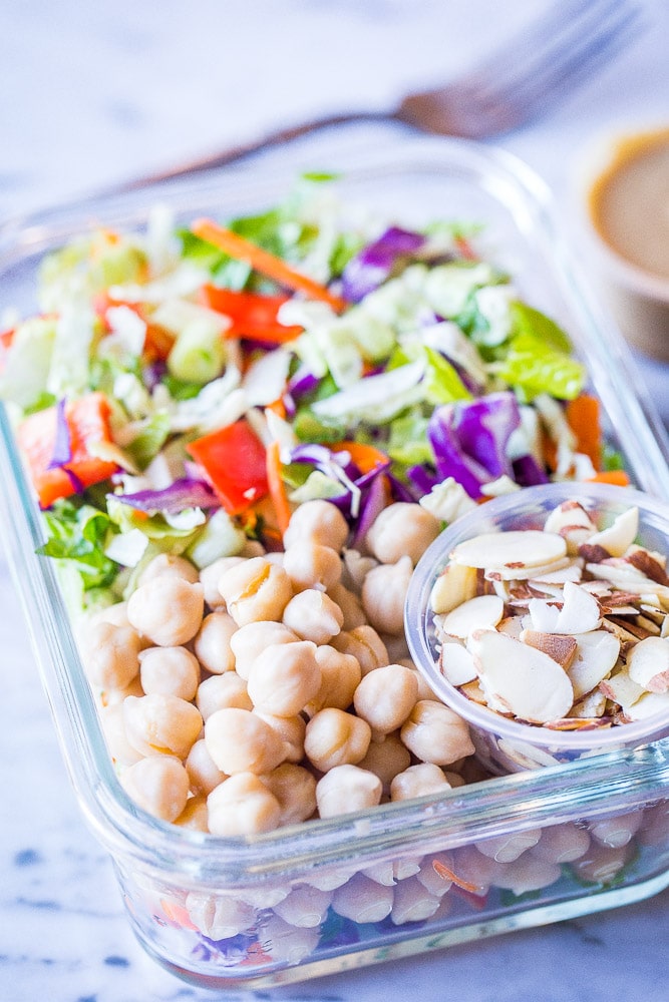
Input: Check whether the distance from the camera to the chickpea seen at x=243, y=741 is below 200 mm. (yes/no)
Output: no
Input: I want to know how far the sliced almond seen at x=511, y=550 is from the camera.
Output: about 297 mm
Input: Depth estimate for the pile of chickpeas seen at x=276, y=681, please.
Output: about 277 mm
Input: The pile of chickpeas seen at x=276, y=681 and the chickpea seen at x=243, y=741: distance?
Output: about 11 mm
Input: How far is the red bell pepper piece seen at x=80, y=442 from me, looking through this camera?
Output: about 333 mm
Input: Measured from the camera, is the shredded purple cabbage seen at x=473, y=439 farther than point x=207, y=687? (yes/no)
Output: yes
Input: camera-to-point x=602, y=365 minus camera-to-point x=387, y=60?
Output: about -122 mm
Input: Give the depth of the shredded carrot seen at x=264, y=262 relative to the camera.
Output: about 371 mm
